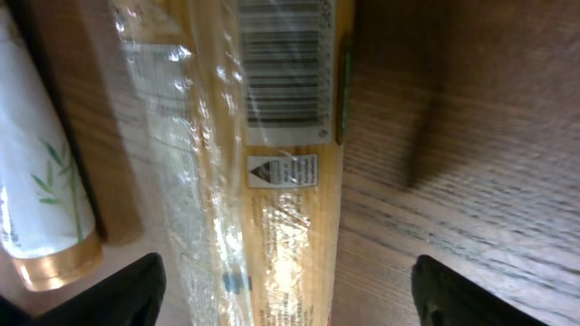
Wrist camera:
Give me the side offset to the tube at pixel (41, 199), measured from the fingertips. No need to be exact. -> Left: 14 cm
I'd like the distance from the camera to the tube at pixel (41, 199). No need to be exact. -> 17 cm
